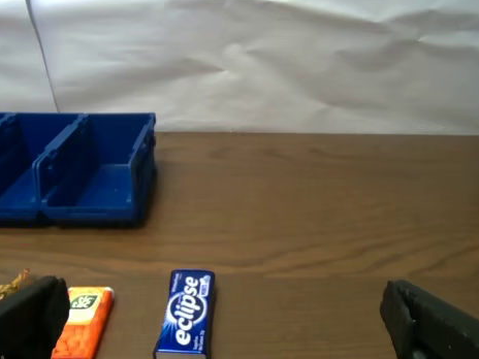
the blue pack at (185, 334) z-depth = 24 centimeters
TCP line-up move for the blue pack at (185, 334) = Left 3 centimeters, then down 14 centimeters
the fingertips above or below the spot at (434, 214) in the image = Below
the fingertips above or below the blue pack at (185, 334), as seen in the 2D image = Above
